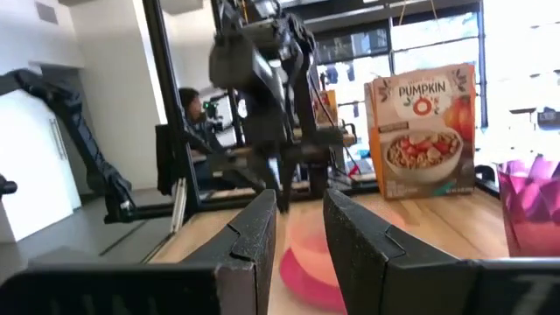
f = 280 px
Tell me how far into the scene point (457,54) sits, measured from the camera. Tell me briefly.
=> From the lens, point (457,54) is about 455 cm away.
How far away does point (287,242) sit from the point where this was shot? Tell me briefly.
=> Along the camera's viewing axis, point (287,242) is 58 cm out.
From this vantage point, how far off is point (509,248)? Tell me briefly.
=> The camera sees point (509,248) at a depth of 34 cm.
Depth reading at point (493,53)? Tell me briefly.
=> Seen from the camera, point (493,53) lies at a depth of 437 cm.
